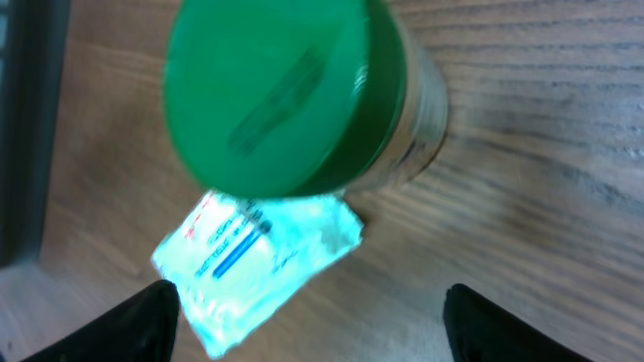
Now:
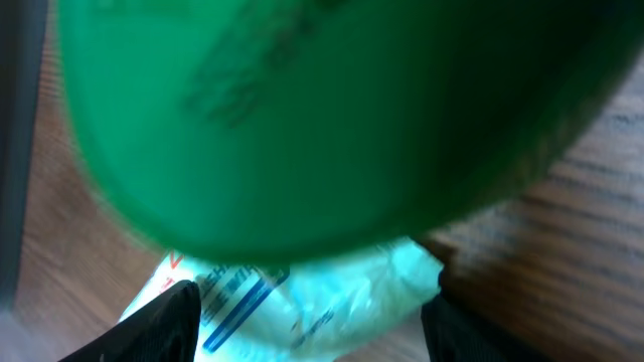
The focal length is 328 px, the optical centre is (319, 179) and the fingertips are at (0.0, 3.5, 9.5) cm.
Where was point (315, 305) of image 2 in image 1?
[287, 244]
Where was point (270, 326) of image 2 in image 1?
[257, 258]
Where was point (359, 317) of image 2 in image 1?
[313, 254]
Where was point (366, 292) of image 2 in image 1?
[318, 239]
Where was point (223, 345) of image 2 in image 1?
[227, 272]
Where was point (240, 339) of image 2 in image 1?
[238, 267]
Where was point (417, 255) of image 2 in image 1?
[352, 220]
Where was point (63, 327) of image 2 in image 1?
[89, 276]
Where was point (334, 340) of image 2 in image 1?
[297, 268]
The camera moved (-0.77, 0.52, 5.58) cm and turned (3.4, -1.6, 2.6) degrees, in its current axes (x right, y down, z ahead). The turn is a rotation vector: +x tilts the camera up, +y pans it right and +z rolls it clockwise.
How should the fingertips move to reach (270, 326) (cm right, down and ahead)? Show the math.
Match in image 1: (257, 258)
Lens distortion: small
With the camera's turn undone = (257, 258) rotated by (-3.4, 1.6, -2.6) degrees = (270, 281)
Shift in y = 281 − 326 = -45 px
Pixels from centre = 281 − 179 = 102 px
Depth = (focal length × move down − pixels from centre × move ahead) ÷ shift = (328 × 0.52 − 102 × 5.58) ÷ (-45) = (170.56 − 569.16) ÷ (-45) = -398.6 ÷ (-45) = 8.9 cm
Right of the camera = (x − centre x) × depth ÷ focal length = (270 − 319) × 8.9 ÷ 328 = -1.3 cm
Down from the camera = (y − centre y) × depth ÷ focal length = (326 − 179) × 8.9 ÷ 328 = 4.0 cm
Offset = (right, down, depth) − fingertips = (-1.3, 4.0, 8.9) − (0.0, 3.5, 9.5) = (-1.3, 0.5, -0.6) cm
Between the fingers? yes
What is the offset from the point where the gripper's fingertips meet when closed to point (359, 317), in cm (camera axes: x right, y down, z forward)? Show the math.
Match in image 1: (313, 254)
Lens distortion: small
With the camera's turn undone = (313, 254) rotated by (-3.4, 1.6, -2.6) degrees = (326, 275)
Shift in y = 275 − 317 = -42 px
Pixels from centre = 275 − 179 = 96 px
Depth = (focal length × move down − pixels from centre × move ahead) ÷ shift = (328 × 0.52 − 96 × 5.58) ÷ (-42) = (170.56 − 535.68) ÷ (-42) = -365.12 ÷ (-42) = 8.7 cm
Right of the camera = (x − centre x) × depth ÷ focal length = (359 − 319) × 8.7 ÷ 328 = 1.1 cm
Down from the camera = (y − centre y) × depth ÷ focal length = (317 − 179) × 8.7 ÷ 328 = 3.7 cm
Offset = (right, down, depth) − fingertips = (1.1, 3.7, 8.7) − (0.0, 3.5, 9.5) = (1.1, 0.2, -0.8) cm
Between the fingers? yes
